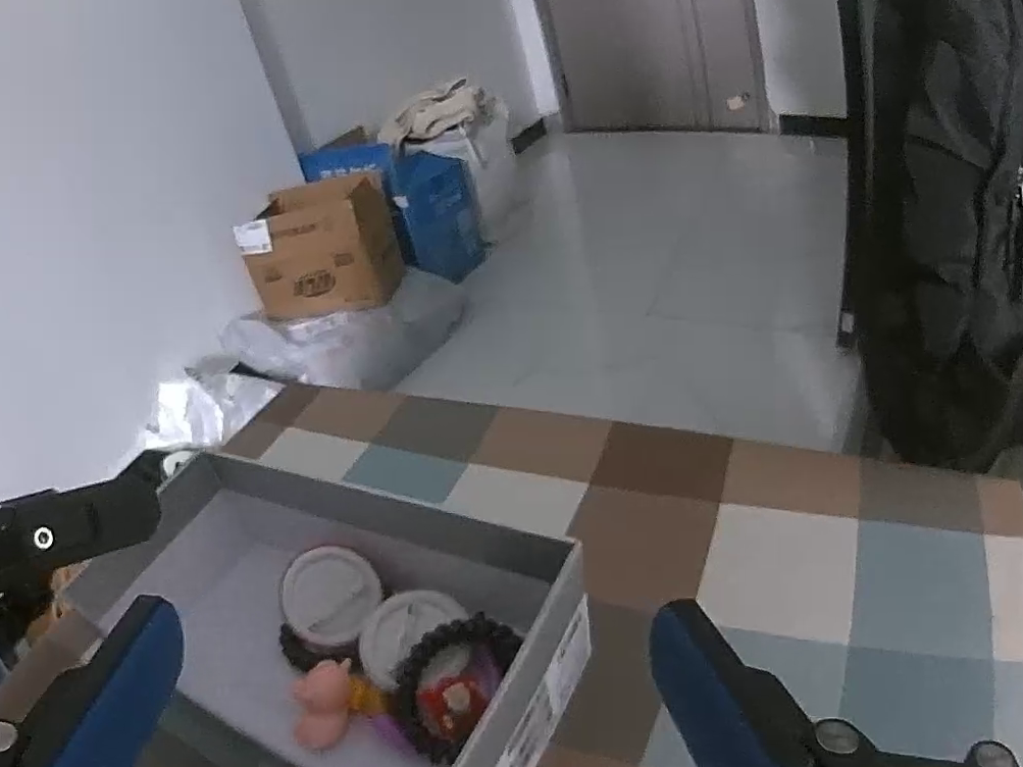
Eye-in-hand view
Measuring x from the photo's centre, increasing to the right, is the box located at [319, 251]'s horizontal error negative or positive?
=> negative
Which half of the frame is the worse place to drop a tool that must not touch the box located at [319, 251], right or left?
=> left
